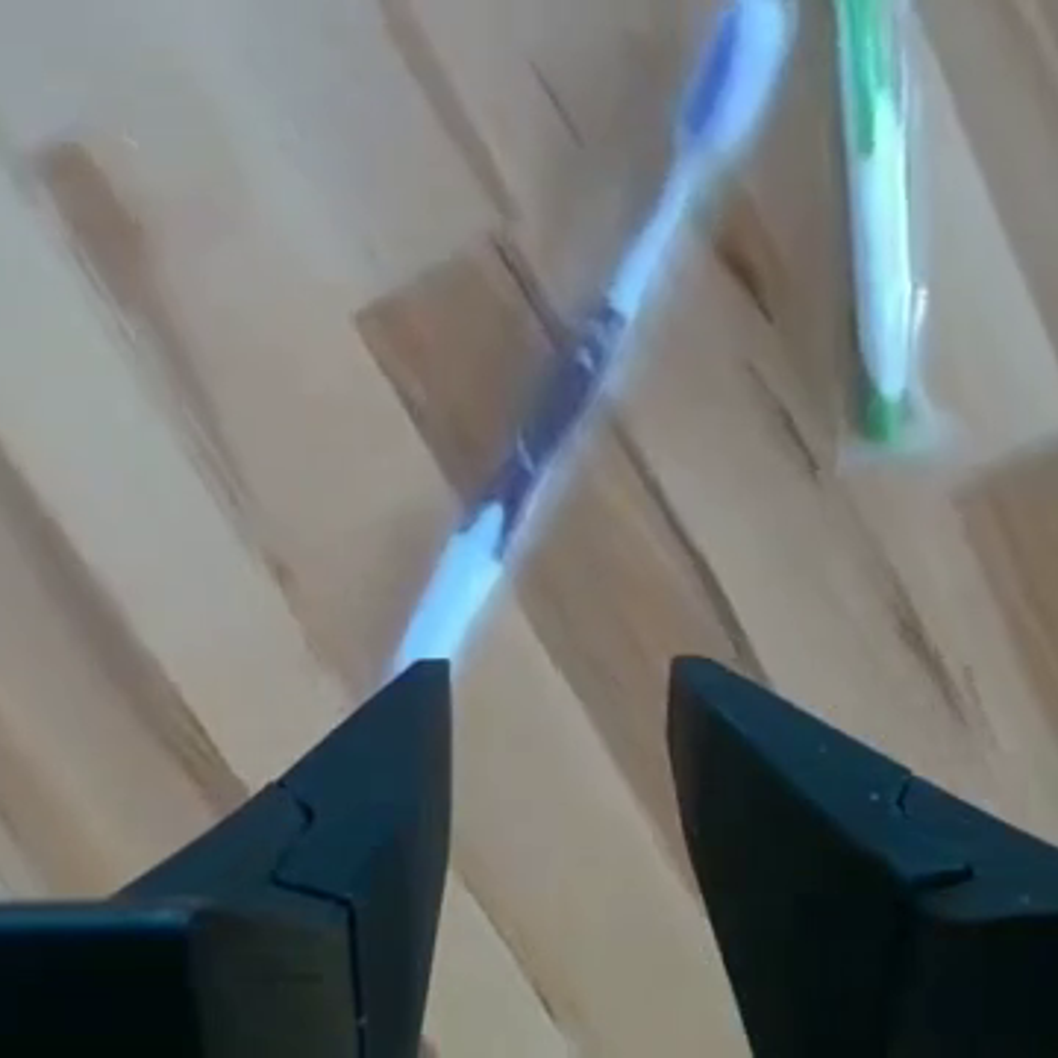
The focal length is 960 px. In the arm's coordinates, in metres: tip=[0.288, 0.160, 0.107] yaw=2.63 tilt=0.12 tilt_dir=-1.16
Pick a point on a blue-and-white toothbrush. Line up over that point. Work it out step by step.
Blue-and-white toothbrush: pixel (568, 398)
Spot straight below the gripper: (576, 464)
Error right in the image: about -0.002 m
Error up in the image: about 0.015 m
Image right, in the arm's axes = (cos(yaw), sin(yaw)) = (cos(2.63), sin(2.63)) = (-0.872, 0.490)
Image up, in the arm's axes = (-sin(yaw), cos(yaw)) = (-0.490, -0.872)
Move = error right * image right + error up * image up = -0.002 * (-0.872, 0.490) + 0.015 * (-0.490, -0.872) = (-0.006, -0.014) m
Target = tip + move = (0.288, 0.160) + (-0.006, -0.014) = (0.282, 0.146) m
Length of the move = sqrt((-0.006)^2 + (-0.014)^2) = 0.015 m
Already lined up (within 0.02 m)? 0.015 < 0.02, so yes
